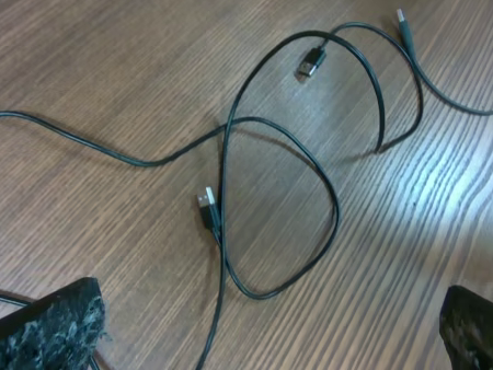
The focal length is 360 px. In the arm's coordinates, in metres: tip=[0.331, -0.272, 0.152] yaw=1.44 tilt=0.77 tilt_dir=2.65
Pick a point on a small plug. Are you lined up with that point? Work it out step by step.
Small plug: pixel (311, 62)
Where the gripper would land if it went straight down: (197, 278)
Offset right in the picture ~ 0.088 m
Offset up in the picture ~ 0.186 m
Picture right, in the arm's axes = (cos(yaw), sin(yaw)) = (cos(1.44), sin(1.44)) = (0.130, 0.991)
Picture up, in the arm's axes = (-sin(yaw), cos(yaw)) = (-0.991, 0.130)
Move = offset right * picture right + offset up * picture up = 0.088 * (0.130, 0.991) + 0.186 * (-0.991, 0.130) = (-0.173, 0.111) m
Target = tip + move = (0.331, -0.272) + (-0.173, 0.111) = (0.158, -0.161) m
Length of the move = sqrt((-0.173)**2 + 0.111**2) = 0.206 m
Lined up (within 0.02 m)? 0.206 >= 0.02, so no
